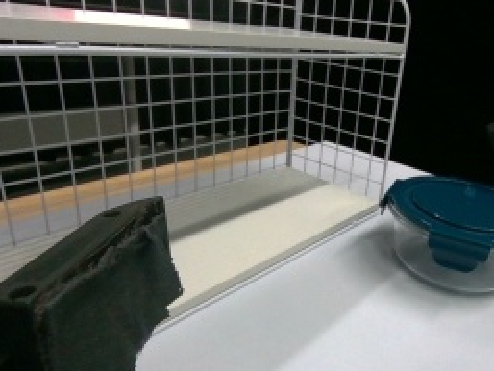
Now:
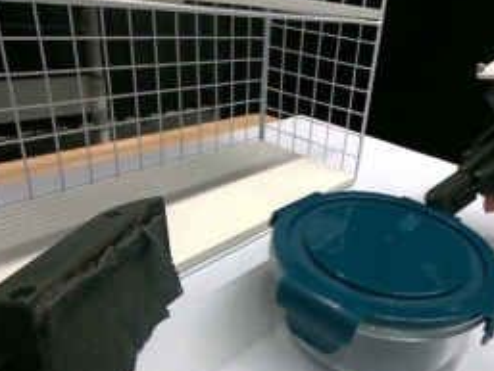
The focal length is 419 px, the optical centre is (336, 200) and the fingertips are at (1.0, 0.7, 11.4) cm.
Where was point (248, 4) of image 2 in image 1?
[277, 47]
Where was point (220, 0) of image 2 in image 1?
[251, 45]
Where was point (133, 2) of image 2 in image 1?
[175, 51]
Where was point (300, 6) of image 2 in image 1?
[326, 45]
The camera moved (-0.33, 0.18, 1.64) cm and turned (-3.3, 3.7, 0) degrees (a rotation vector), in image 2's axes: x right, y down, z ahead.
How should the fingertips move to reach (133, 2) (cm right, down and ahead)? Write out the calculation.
In image 1: (175, 51)
Lens distortion: small
Without the rotation = (175, 51) rotated by (3.3, -3.7, 0) degrees = (139, 19)
Parallax in y = 19 − 2 = 17 px
Pixels from centre = 19 − 200 = -181 px
Depth = (focal length × move down − pixels from centre × move ahead) / parallax = (419 × 0.18 − (-181) × 1.64) / 17 = (75.42 − (-296.84)) / 17 = 372.26 / 17 = 21.9 cm
Right of the camera = (x − centre x) × depth / focal length = (133 − 336) × 21.9 / 419 = -10.6 cm
Down from the camera = (y − centre y) × depth / focal length = (2 − 200) × 21.9 / 419 = -10.3 cm
Offset = (right, down, depth) − fingertips = (-10.6, -10.3, 21.9) − (1.0, 0.7, 11.4) = (-11.6, -11.0, 10.5) cm
Between the fingers? no
